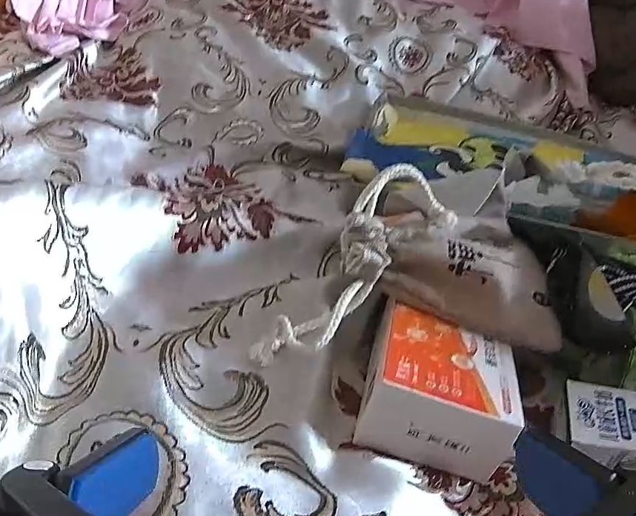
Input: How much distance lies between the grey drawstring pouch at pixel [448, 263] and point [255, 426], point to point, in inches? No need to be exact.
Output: 5 inches
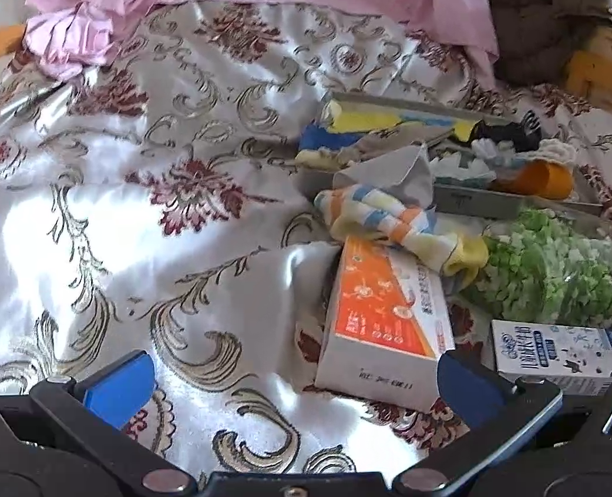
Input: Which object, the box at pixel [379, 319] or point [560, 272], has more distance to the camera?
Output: Point [560, 272]
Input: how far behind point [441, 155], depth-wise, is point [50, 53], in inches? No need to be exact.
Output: 6 inches
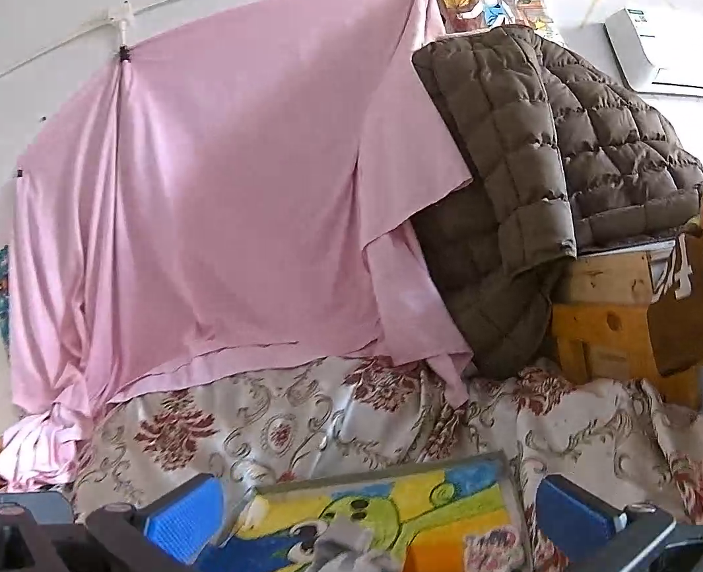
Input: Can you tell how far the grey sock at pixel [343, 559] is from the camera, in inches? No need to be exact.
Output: 16 inches
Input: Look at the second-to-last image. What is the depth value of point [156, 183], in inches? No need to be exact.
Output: 17 inches
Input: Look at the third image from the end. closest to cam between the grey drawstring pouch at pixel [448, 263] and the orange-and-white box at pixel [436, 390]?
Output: The orange-and-white box
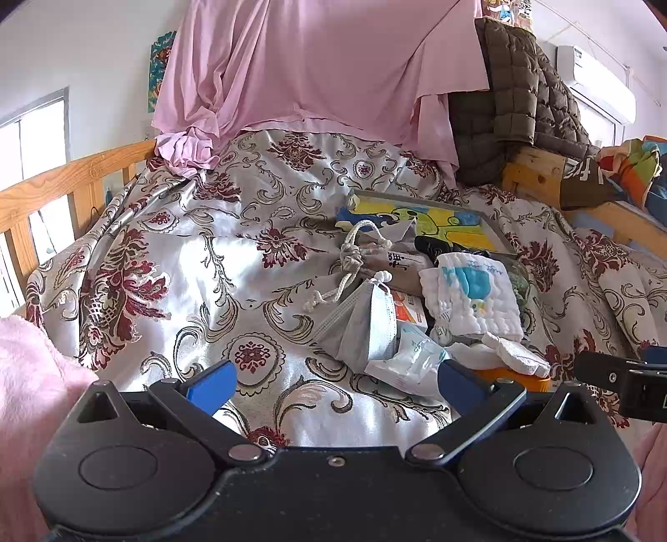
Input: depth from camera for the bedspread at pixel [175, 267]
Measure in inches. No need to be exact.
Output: 13 inches
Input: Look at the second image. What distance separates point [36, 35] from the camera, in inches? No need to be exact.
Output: 25 inches
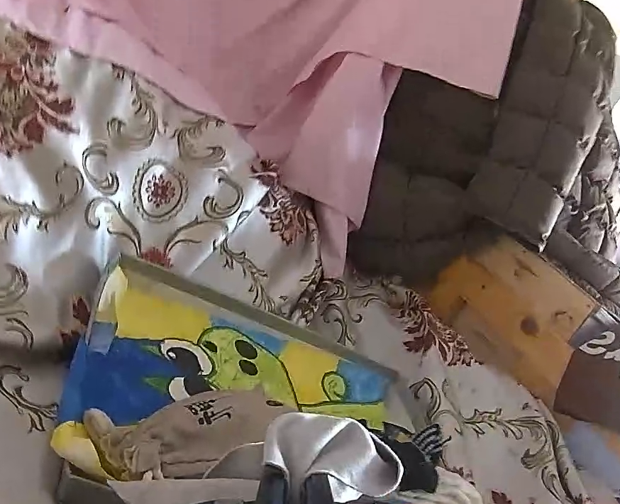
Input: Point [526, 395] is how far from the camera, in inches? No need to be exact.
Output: 24 inches
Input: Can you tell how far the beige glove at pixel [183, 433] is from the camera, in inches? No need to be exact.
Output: 12 inches
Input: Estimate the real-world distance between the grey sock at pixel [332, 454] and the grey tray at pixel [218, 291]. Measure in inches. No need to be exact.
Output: 15 inches
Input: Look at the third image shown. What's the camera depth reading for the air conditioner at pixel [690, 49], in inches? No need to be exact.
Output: 48 inches
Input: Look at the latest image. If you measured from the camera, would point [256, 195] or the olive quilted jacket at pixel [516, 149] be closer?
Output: Point [256, 195]
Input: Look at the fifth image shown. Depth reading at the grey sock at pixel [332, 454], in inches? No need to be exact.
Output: 6 inches
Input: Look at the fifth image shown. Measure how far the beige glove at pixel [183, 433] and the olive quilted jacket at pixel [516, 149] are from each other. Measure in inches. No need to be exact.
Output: 25 inches
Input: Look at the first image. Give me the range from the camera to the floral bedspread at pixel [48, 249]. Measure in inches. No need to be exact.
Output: 12 inches
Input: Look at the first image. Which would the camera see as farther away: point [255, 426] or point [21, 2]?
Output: Point [21, 2]
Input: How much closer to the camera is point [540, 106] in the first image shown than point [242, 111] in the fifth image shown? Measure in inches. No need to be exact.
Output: 8 inches
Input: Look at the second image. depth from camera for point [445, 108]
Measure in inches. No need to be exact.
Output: 25 inches
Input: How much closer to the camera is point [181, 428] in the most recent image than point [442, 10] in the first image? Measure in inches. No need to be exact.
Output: 19 inches
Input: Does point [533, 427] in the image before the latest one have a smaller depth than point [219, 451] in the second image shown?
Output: Yes
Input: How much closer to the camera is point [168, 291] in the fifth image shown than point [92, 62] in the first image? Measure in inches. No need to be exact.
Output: 6 inches
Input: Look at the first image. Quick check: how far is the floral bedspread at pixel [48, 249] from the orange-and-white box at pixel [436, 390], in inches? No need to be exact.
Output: 9 inches
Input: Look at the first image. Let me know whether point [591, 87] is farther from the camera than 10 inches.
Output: Yes
